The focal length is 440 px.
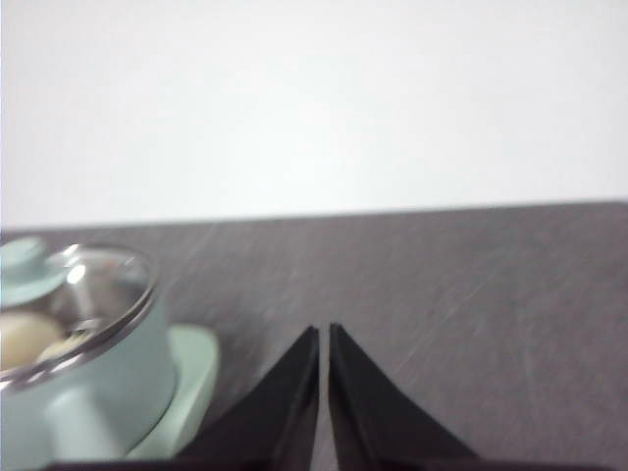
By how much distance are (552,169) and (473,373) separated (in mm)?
430

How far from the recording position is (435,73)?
653 millimetres

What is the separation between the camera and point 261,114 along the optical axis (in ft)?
2.313

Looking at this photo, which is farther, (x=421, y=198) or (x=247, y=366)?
(x=421, y=198)

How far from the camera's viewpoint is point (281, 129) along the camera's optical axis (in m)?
0.712

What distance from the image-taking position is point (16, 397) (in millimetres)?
243

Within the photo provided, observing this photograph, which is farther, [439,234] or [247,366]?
[439,234]

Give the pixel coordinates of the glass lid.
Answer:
(82, 293)

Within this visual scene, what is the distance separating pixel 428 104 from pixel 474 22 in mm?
123

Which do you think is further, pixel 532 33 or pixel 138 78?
pixel 138 78

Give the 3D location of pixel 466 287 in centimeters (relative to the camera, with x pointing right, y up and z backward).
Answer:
(17.4, -6.4, -53.4)

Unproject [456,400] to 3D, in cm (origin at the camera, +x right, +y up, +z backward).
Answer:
(11.5, -14.3, -38.0)

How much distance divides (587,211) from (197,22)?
660mm

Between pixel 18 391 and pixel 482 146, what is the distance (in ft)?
2.136

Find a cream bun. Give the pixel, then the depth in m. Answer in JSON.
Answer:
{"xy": [25, 339], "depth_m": 0.310}

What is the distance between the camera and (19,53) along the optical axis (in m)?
0.697

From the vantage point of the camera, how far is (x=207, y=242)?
0.708m

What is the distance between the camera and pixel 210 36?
2.172 ft

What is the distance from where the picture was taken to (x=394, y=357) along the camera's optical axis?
1.428 feet
